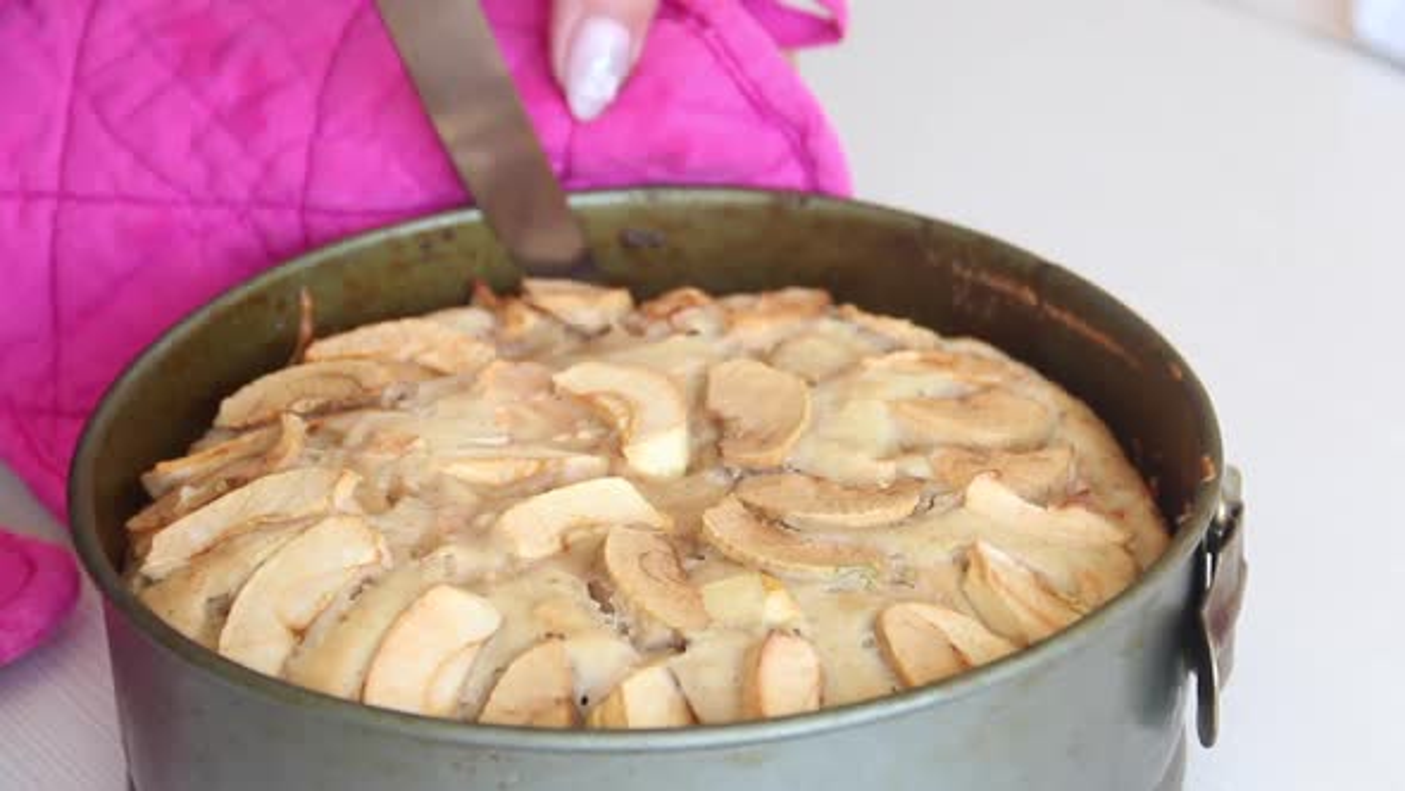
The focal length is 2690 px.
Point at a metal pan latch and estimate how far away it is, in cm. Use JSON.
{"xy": [1218, 603], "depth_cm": 55.0}
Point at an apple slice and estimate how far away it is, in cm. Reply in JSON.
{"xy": [251, 513], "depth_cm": 58.7}
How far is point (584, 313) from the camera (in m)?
0.676
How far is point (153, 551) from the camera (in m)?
0.583
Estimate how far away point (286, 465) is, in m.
0.606
